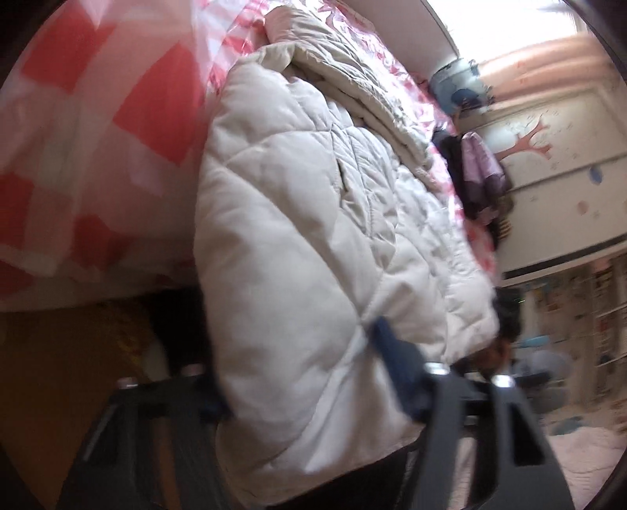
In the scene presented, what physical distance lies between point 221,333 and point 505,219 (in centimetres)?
189.2

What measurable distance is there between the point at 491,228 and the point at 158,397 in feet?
5.02

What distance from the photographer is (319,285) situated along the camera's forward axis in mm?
92

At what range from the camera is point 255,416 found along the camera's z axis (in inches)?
2.51

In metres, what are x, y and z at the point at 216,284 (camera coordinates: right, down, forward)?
(-0.033, 0.007, 0.077)

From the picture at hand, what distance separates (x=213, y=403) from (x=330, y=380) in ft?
0.15

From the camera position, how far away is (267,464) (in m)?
0.06

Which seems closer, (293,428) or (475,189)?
(293,428)

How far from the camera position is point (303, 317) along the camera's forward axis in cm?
8.3

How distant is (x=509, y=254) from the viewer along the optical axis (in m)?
1.28

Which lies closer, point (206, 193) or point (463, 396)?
point (463, 396)

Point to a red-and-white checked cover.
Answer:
(98, 137)

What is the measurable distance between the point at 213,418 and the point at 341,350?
2.19 inches

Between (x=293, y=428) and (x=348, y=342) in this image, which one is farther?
(x=348, y=342)

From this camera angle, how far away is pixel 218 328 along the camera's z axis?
0.07m

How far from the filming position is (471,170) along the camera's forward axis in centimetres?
71.1

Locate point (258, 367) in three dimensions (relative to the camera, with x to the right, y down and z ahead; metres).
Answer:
(-0.017, 0.032, 0.069)

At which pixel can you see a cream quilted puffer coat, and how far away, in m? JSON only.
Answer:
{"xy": [313, 235], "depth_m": 0.101}

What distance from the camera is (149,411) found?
2.10 inches
